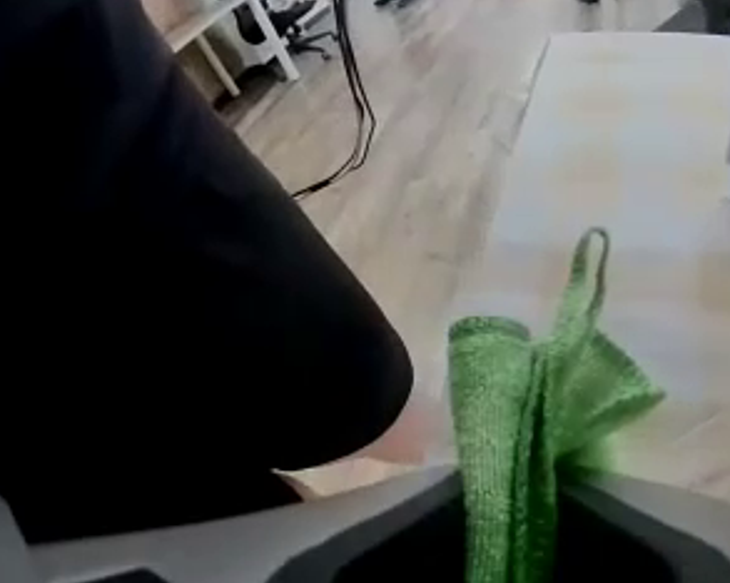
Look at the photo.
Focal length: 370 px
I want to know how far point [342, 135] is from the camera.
Roughly 79.3 in.
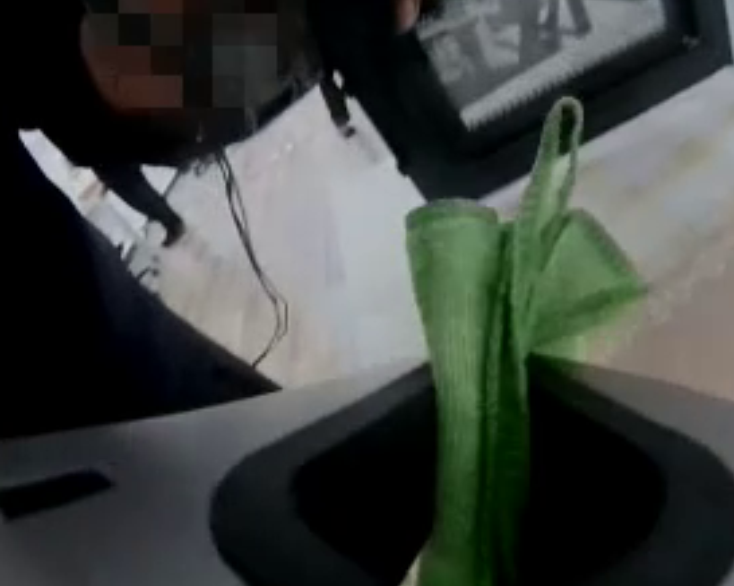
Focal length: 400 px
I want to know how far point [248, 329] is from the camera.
Roughly 83.7 in.
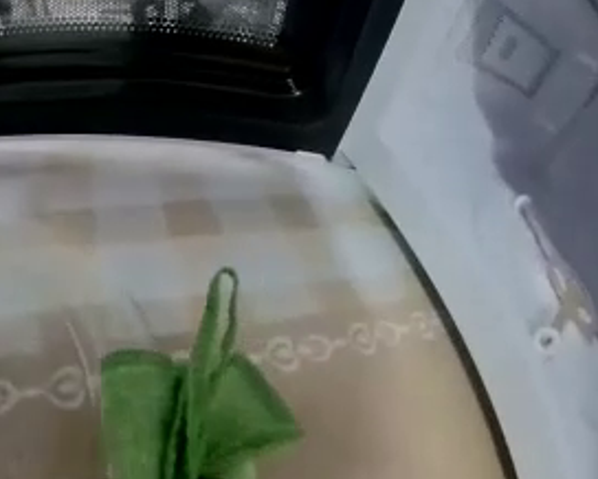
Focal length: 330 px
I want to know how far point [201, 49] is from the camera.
Roughly 7.8 in.
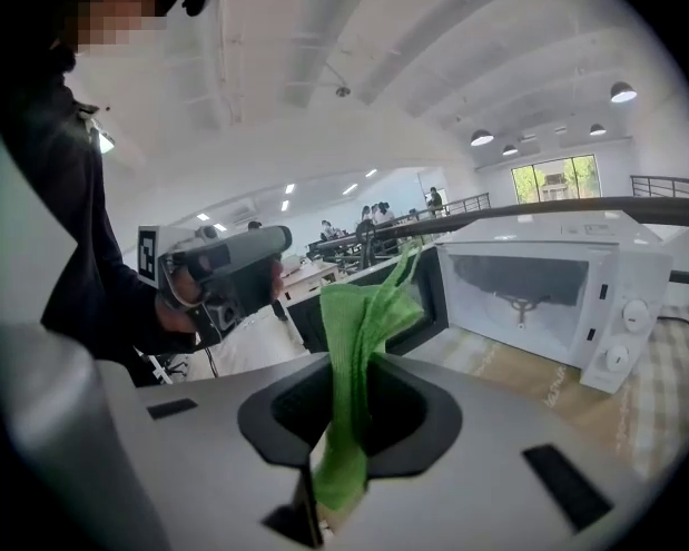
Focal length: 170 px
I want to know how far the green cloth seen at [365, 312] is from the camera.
Roughly 3.9 in.
